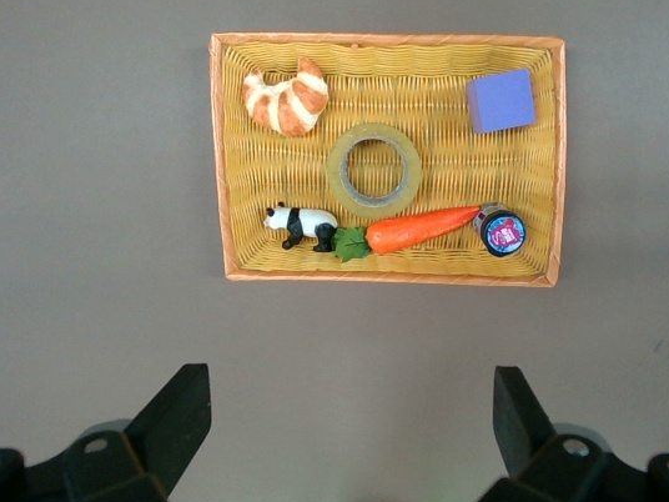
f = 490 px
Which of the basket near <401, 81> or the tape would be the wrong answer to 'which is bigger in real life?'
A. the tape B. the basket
A. the tape
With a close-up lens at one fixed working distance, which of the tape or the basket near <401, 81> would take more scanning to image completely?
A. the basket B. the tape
A. the basket
